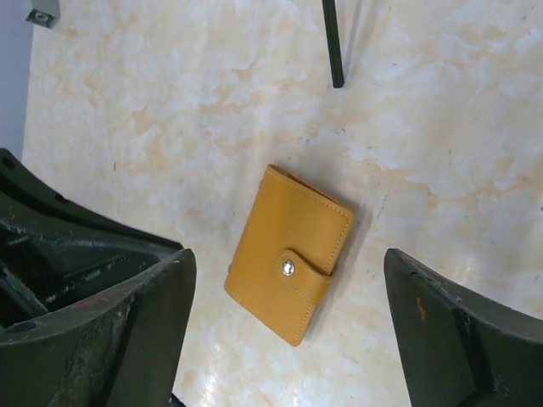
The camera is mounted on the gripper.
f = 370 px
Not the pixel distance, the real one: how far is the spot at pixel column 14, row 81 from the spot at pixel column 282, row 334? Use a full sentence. As the crow flies, the spot at pixel column 14, row 81 to the spot at pixel column 282, row 334 is 62.1 cm.
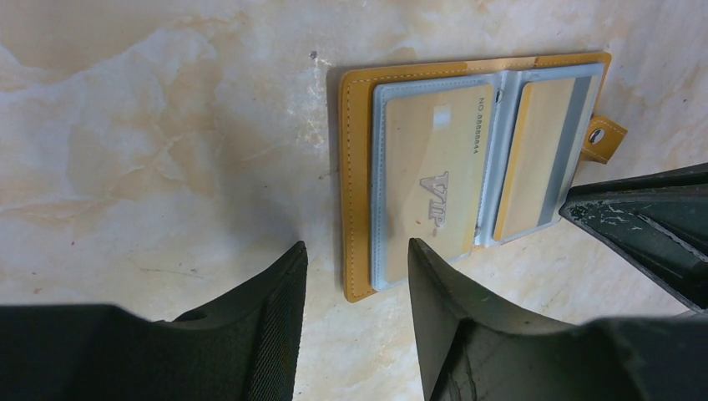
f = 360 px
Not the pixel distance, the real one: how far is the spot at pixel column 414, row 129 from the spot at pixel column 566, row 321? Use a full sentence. As the crow flies, the spot at pixel column 414, row 129 to the spot at pixel column 566, row 321 is 27.9 cm.
